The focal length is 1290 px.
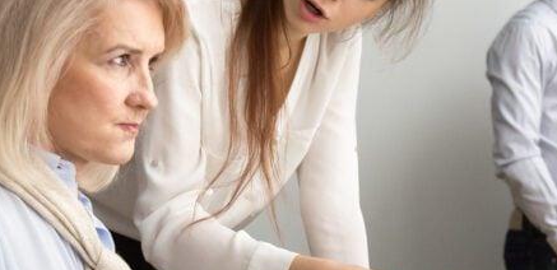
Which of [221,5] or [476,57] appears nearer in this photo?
[221,5]

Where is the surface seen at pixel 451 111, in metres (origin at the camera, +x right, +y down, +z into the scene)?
(0.56, -0.08, 4.18)

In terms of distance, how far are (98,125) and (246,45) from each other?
627 millimetres

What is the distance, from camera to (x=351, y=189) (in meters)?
2.09

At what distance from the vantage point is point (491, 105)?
3848 mm

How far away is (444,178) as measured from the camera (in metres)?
4.17

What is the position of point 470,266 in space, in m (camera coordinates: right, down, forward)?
(0.62, 0.43, 4.16)

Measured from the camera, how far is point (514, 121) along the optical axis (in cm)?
350

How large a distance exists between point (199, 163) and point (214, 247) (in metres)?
0.17

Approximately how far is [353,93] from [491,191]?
83.2 inches

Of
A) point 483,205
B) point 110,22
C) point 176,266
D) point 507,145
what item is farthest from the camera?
point 483,205

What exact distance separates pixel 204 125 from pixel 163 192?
0.68 ft

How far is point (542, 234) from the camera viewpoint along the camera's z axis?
3.48 metres

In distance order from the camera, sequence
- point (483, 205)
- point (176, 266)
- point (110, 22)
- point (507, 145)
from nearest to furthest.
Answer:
point (110, 22)
point (176, 266)
point (507, 145)
point (483, 205)

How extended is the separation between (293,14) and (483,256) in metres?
2.38

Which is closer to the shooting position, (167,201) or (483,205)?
(167,201)

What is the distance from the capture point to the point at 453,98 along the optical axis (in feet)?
13.7

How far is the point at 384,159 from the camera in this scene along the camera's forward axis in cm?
422

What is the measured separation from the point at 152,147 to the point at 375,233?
2527mm

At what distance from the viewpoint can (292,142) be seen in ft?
6.74

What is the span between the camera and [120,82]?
1.35 metres

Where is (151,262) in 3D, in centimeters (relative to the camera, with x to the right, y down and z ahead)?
(-18, 18, 179)

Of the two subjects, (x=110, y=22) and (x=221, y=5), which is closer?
(x=110, y=22)
